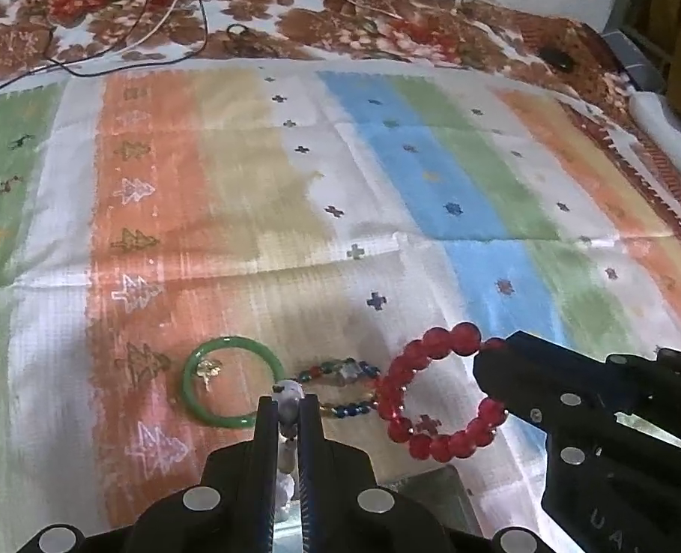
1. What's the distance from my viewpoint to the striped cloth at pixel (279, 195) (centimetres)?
44.7 centimetres
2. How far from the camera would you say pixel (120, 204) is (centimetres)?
39.9 centimetres
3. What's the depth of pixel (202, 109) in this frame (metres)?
0.527 metres
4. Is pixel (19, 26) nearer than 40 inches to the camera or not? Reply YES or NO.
YES
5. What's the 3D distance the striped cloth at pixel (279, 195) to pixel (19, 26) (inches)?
26.0 inches
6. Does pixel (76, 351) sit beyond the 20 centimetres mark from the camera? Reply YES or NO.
YES
